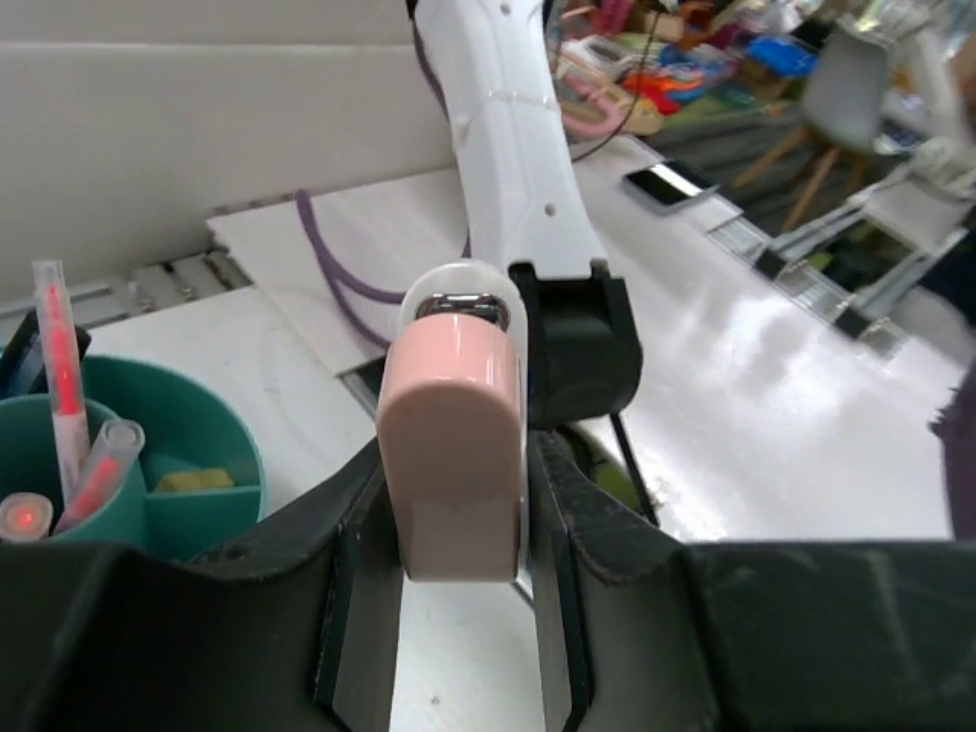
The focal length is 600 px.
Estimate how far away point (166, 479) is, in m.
0.261
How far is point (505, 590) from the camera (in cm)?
33.8
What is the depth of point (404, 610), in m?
0.314
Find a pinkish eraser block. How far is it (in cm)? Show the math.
Pixel: (452, 443)
Edges: (380, 447), (520, 447)
Size in pixels = 520 − 380 = 140 px
Physical size ≈ 2.2 cm
Distance from the camera = focal length × physical size ÷ size in pixels = 600 × 2.2 ÷ 140 = 9.4 cm
